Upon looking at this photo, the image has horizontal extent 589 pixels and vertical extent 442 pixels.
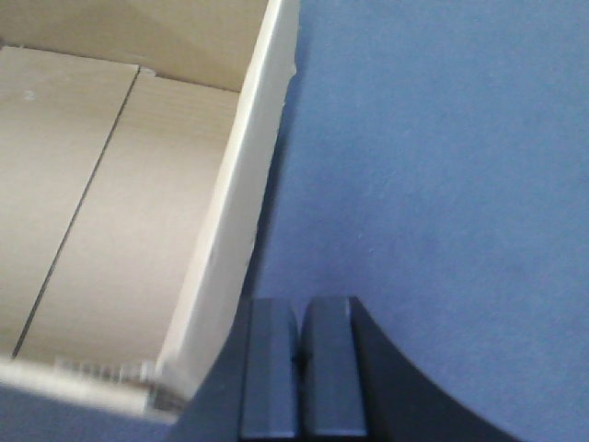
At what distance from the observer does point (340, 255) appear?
1.375 ft

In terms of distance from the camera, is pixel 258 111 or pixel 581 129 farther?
pixel 581 129

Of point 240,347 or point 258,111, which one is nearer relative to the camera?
point 240,347

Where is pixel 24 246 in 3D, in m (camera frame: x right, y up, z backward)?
(-0.229, -0.034, -0.393)

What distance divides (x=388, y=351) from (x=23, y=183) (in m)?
0.426

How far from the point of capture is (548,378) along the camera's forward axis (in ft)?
1.244

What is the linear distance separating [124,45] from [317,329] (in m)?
0.431

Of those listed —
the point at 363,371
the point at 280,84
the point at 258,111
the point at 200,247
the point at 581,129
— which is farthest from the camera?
the point at 581,129

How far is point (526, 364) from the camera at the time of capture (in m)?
0.383

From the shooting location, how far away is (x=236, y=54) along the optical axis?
1.374 feet

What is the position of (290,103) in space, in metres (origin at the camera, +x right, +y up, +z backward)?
(-0.003, 0.110, -0.490)

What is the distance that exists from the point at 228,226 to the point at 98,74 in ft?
1.167

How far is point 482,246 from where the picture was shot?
43.1cm

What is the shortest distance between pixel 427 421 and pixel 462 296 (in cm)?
37.0

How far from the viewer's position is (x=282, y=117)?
0.478 metres

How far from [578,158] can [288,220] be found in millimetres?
317

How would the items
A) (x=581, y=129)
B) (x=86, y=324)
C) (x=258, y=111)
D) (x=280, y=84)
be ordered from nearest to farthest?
(x=258, y=111)
(x=280, y=84)
(x=86, y=324)
(x=581, y=129)

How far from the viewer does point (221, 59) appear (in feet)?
1.407

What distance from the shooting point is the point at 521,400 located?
1.218ft

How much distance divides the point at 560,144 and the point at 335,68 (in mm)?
258

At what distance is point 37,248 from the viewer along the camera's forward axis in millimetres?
393

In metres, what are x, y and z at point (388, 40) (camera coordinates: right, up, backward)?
(0.114, 0.198, -0.548)

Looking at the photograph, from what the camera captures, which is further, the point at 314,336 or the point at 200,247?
the point at 200,247
